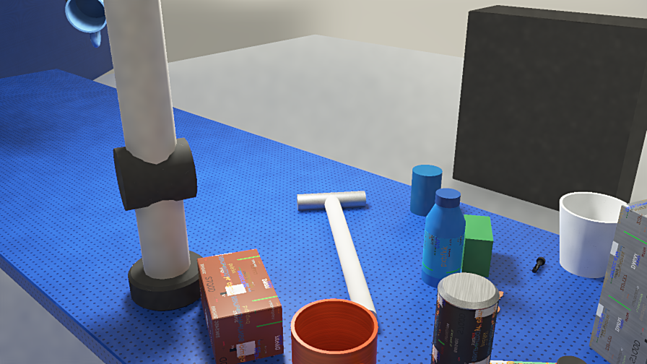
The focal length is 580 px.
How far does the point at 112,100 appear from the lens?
4.995ft

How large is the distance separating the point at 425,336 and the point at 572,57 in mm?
2019

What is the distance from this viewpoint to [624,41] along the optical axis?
2187mm

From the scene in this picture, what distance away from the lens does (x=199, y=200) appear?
972 mm

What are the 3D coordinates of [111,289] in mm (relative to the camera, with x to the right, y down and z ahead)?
(-269, 137, 735)

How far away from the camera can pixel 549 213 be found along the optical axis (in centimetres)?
255.9

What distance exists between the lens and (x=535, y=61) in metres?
2.44

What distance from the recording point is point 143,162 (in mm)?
631

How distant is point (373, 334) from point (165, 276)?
0.31 metres

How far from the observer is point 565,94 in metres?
2.40

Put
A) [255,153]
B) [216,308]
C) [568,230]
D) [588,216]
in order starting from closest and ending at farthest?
[216,308]
[568,230]
[588,216]
[255,153]

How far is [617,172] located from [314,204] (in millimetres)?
1872

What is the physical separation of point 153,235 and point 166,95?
164 millimetres

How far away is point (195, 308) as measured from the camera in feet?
2.29

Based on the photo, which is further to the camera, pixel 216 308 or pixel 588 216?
pixel 588 216

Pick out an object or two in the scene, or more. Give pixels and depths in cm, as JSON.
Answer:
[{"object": "box", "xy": [240, 308], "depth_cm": 59.6}, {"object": "bottle", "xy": [443, 237], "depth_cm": 70.5}, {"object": "block", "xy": [477, 245], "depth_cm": 74.3}, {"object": "cylinder", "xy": [424, 188], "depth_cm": 89.7}]

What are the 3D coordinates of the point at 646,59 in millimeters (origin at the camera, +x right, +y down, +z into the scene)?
(1205, -456, 2154)

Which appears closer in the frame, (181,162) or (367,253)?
(181,162)
